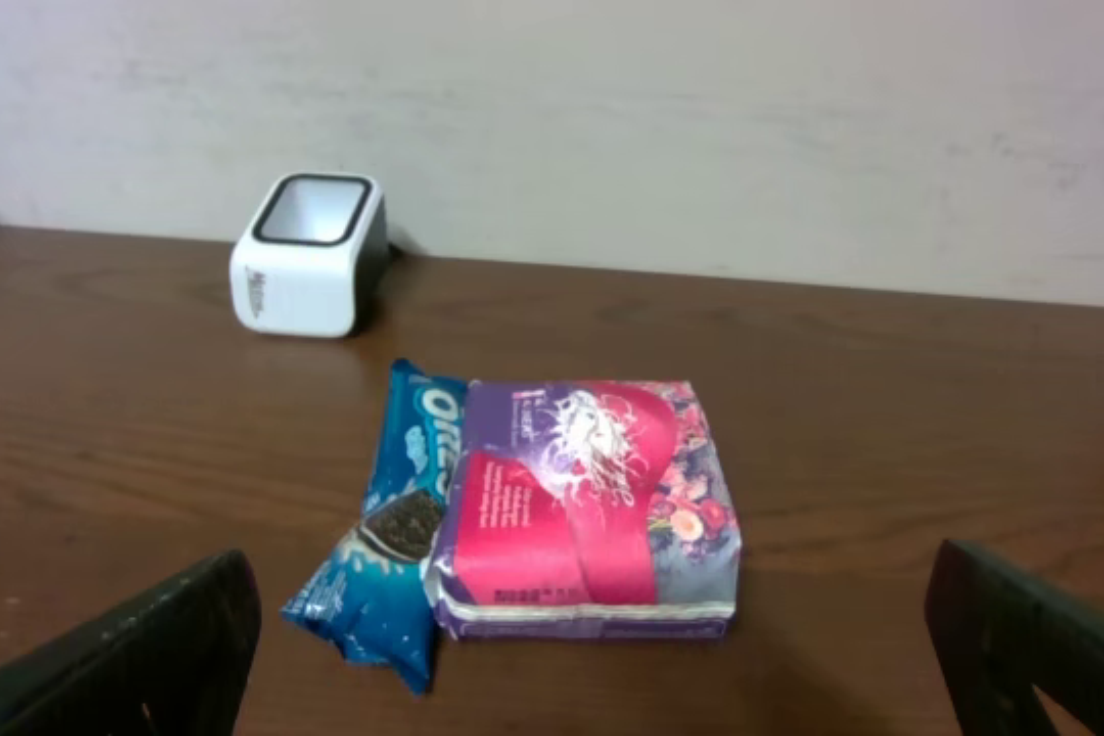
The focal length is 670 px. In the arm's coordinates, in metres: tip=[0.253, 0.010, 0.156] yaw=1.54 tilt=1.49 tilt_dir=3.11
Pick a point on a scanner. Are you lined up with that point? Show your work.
Scanner: at (307, 250)
Where the gripper would land, going straight down: below the picture
Gap right in the picture ≈ -0.187 m
Gap up in the picture ≈ 0.365 m
Picture right, in the arm's axes = (cos(yaw), sin(yaw)) = (cos(1.54), sin(1.54)) = (0.031, 1.000)
Picture up, in the arm's axes = (-sin(yaw), cos(yaw)) = (-1.000, 0.031)
Move = gap right × picture right + gap up × picture up = -0.187 × (0.031, 1.000) + 0.365 × (-1.000, 0.031) = (-0.371, -0.176) m
Target = tip + move = (0.253, 0.010) + (-0.371, -0.176) = (-0.118, -0.166) m
Distance to move = √((-0.371)² + (-0.176)²) = 0.411 m
Lined up (within 0.02 m)? 0.411 ≥ 0.02, so no
